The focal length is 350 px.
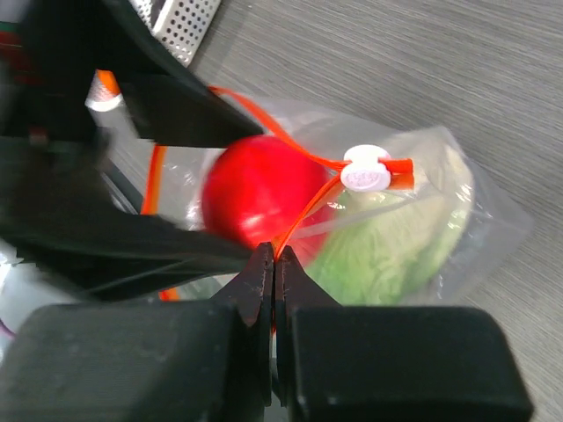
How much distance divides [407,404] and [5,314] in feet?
3.056

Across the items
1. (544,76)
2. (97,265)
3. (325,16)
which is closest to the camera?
(97,265)

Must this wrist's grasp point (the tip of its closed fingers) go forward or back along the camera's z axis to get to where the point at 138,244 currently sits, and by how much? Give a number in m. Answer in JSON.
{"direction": "back", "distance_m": 0.027}

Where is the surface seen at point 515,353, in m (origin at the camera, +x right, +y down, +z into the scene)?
(0.192, 0.118, 0.281)

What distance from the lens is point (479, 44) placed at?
312 mm

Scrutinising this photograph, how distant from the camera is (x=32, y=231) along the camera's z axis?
8.9cm

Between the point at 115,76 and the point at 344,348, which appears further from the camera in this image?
the point at 115,76

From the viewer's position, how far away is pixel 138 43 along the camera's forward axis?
147mm

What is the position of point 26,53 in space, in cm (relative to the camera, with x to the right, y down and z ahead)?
(-8.1, -5.0, 10.8)

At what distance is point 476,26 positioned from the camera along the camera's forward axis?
1.033 ft

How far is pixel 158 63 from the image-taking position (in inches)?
6.15

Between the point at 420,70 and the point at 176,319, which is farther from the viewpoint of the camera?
the point at 420,70

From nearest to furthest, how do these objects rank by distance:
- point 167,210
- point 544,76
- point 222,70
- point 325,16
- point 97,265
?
point 97,265 → point 544,76 → point 325,16 → point 222,70 → point 167,210

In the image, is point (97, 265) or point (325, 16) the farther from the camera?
point (325, 16)

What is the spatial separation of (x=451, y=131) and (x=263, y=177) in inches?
9.08

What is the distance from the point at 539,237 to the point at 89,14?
1.105ft

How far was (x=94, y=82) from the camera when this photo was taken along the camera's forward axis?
0.149 m

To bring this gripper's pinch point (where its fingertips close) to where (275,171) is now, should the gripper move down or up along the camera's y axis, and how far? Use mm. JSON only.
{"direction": "up", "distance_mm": 37}

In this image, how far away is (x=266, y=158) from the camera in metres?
0.176

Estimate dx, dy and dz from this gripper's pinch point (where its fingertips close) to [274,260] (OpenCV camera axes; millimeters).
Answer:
(0, 0, -29)

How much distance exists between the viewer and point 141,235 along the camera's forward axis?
0.124 metres

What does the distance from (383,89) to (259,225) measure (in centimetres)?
25.8

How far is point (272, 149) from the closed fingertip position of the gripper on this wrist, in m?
0.058

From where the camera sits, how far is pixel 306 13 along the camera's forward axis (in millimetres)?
409

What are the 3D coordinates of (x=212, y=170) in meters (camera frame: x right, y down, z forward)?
(-0.038, -0.021, 0.184)

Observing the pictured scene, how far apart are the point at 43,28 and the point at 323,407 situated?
0.142m

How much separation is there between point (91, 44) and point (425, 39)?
30.9 cm
